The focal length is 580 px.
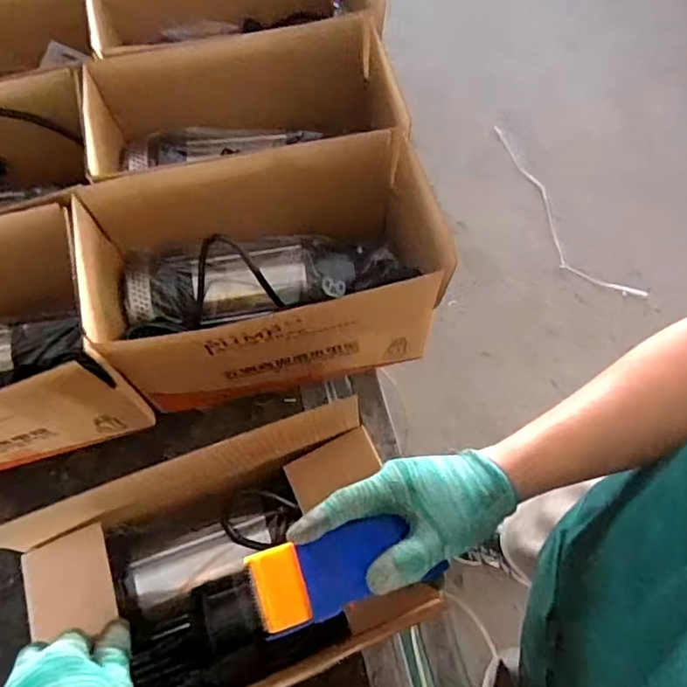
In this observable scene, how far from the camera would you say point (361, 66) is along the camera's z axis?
72.5 cm

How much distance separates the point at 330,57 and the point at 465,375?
0.918m

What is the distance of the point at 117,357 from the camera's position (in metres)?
0.540

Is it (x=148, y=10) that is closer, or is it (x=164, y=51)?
(x=164, y=51)

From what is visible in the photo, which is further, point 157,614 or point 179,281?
point 179,281

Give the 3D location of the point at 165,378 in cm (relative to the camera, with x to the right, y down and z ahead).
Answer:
(-18.8, 3.6, 60.9)

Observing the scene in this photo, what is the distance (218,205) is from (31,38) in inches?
16.12

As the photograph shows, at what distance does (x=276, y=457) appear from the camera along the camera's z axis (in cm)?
55.3

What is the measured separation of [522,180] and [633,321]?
53.2 cm

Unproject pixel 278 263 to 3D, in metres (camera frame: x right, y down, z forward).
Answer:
(-0.077, -0.095, 0.685)

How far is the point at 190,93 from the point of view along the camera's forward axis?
71.1cm

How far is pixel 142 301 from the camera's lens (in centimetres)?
64.2

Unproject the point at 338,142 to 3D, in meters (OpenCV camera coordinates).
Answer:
(-0.005, -0.209, 0.603)

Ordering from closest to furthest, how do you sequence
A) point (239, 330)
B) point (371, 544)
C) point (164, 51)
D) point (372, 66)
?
point (371, 544) < point (239, 330) < point (164, 51) < point (372, 66)

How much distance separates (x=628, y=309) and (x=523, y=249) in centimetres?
33.0

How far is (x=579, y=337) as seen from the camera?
1.529 m

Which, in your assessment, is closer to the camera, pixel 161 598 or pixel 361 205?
pixel 161 598

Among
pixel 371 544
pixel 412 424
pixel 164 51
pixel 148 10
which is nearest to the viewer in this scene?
pixel 371 544

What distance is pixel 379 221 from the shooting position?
72.1 cm

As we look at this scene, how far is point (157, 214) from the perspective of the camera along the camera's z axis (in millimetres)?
629

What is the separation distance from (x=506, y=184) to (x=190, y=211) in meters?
1.332

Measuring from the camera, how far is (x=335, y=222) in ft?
2.319

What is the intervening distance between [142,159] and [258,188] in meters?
0.195
